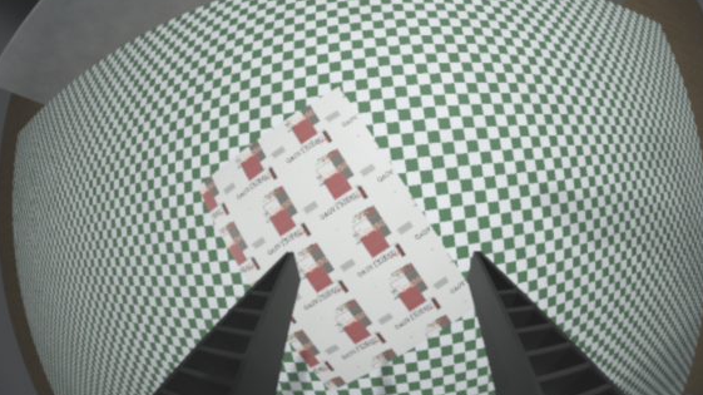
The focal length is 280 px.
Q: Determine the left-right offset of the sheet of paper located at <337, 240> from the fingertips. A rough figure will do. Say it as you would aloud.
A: Fifty-one millimetres left.
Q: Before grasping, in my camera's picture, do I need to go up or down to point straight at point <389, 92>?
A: Up.
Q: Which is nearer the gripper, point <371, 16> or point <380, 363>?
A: Point <380, 363>.
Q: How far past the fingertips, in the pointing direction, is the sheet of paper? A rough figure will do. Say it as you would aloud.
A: One hundred forty-nine millimetres.
